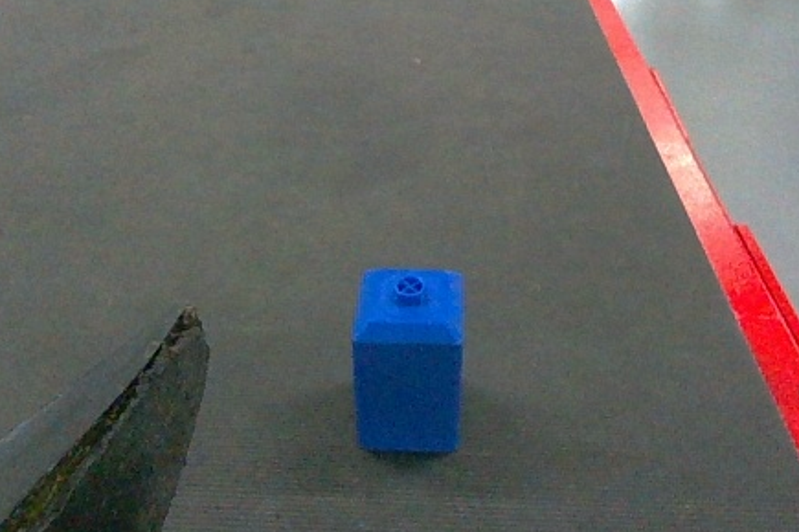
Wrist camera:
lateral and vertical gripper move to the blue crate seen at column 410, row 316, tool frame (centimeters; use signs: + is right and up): -2, -13
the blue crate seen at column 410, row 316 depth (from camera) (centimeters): 31
